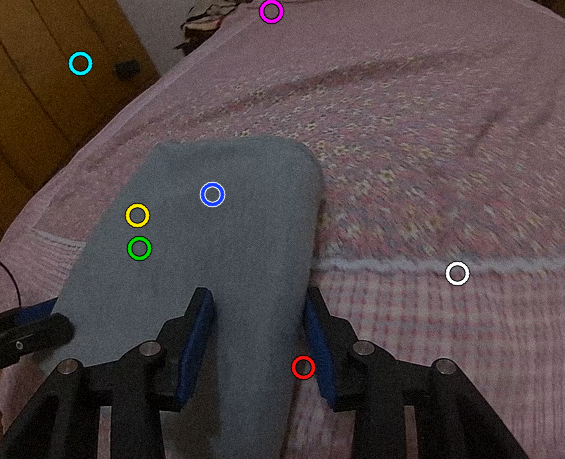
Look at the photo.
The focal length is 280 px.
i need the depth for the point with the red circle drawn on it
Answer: About 12.3 cm.
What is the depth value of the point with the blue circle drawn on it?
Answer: About 16.4 cm.
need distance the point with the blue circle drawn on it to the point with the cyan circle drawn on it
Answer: About 249.9 cm.
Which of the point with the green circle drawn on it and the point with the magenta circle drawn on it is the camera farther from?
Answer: The point with the magenta circle drawn on it.
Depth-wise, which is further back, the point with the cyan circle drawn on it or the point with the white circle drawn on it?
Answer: The point with the cyan circle drawn on it.
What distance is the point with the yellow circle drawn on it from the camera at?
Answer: About 18.3 cm.
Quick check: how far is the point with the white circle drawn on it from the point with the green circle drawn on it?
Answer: About 19.1 cm.
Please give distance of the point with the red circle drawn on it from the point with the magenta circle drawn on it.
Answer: About 141.0 cm.
